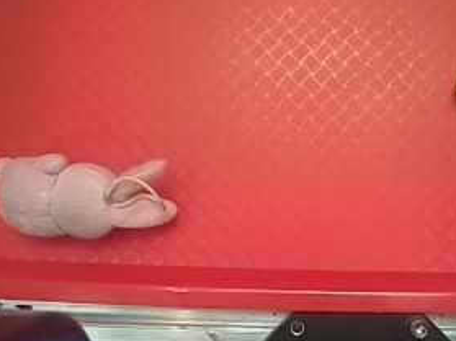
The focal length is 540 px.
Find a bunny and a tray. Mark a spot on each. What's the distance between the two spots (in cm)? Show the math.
Bunny: at (51, 198), depth ≈ 27.9 cm
Tray: at (250, 2), depth ≈ 30.7 cm
Difference in the image plane ≈ 15.0 cm
Depth difference = 30.7 - 27.9 = 2.8 cm
Total distance = √(difference in the image plane² + depth difference²) = √(15.0² + 2.8²) = 15.3 cm
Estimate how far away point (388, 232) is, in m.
0.296
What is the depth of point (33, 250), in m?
0.298
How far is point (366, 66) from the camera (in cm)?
30.4
